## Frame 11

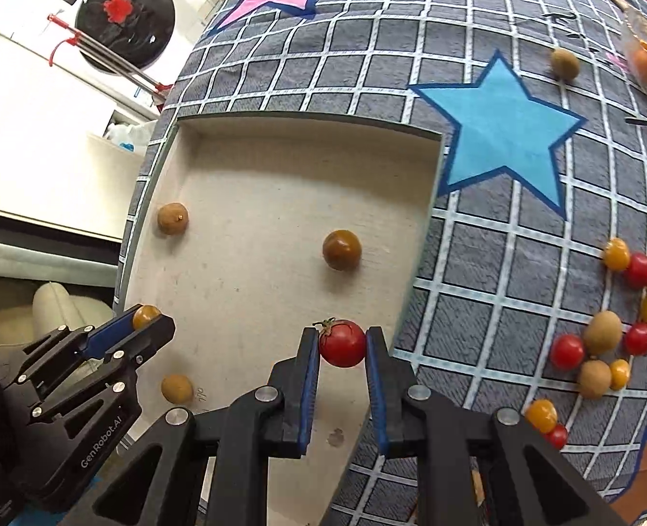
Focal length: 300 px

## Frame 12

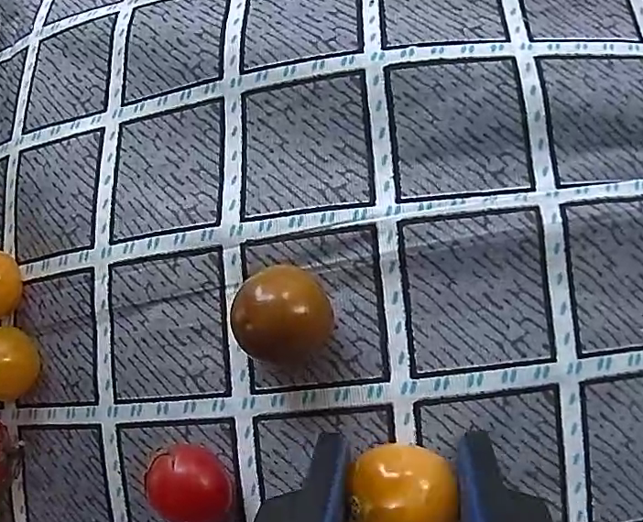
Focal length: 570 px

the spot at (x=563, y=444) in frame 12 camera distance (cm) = 11.5
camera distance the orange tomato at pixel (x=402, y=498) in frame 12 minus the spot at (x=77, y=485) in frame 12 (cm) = -3.4
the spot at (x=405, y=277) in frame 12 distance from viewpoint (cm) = 13.0
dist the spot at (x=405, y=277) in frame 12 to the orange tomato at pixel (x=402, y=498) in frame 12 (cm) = 5.1
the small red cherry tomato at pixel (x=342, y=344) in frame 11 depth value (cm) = 10.9
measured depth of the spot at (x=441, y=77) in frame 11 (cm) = 16.9
